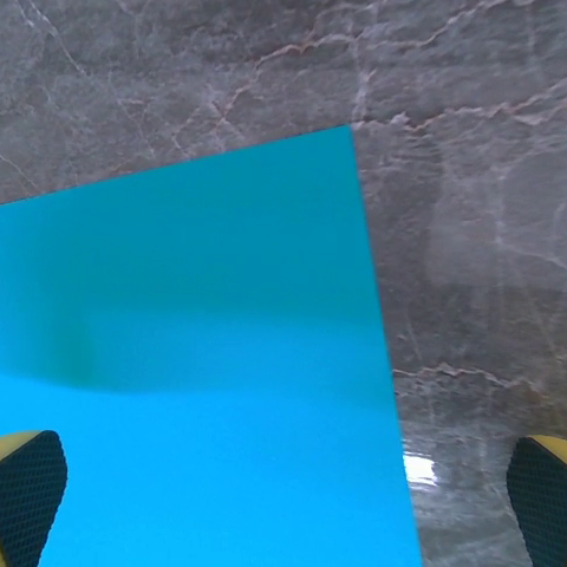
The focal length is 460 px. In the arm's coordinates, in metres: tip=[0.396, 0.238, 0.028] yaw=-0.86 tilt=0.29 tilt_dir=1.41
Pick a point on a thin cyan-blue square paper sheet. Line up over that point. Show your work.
Thin cyan-blue square paper sheet: pixel (176, 318)
Spot straight below the gripper: (293, 429)
Gap right in the picture ≈ -0.026 m
Gap up in the picture ≈ 0.025 m
Picture right, in the arm's axes = (cos(yaw), sin(yaw)) = (cos(-0.86), sin(-0.86)) = (0.652, -0.758)
Picture up, in the arm's axes = (-sin(yaw), cos(yaw)) = (0.758, 0.652)
Move = gap right · picture right + gap up · picture up = -0.026 · (0.652, -0.758) + 0.025 · (0.758, 0.652) = (0.002, 0.036) m
Goal = tip + move = (0.396, 0.238) + (0.002, 0.036) = (0.398, 0.274) m
Length of the move = √(0.002² + 0.036²) = 0.036 m
Lined up before the move (within 0.02 m)? 0.036 ≥ 0.02, so no
